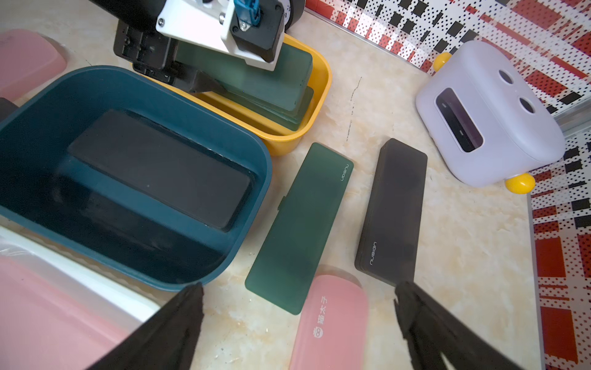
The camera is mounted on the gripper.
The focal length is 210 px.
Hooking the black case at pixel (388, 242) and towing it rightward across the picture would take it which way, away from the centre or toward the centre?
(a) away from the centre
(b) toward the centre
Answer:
(a) away from the centre
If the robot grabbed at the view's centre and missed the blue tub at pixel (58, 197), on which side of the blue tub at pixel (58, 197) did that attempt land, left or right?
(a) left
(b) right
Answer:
(b) right
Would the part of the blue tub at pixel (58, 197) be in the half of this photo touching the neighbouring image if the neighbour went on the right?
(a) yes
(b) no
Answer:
(b) no
